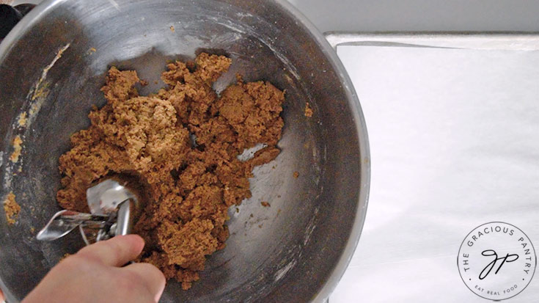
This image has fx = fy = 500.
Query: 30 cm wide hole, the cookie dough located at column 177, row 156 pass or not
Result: Yes.
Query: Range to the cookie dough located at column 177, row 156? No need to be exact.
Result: About 32 cm.
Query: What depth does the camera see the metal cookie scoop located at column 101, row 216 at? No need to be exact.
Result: About 31 cm.
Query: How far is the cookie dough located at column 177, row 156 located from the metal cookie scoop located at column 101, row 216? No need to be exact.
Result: About 6 cm.
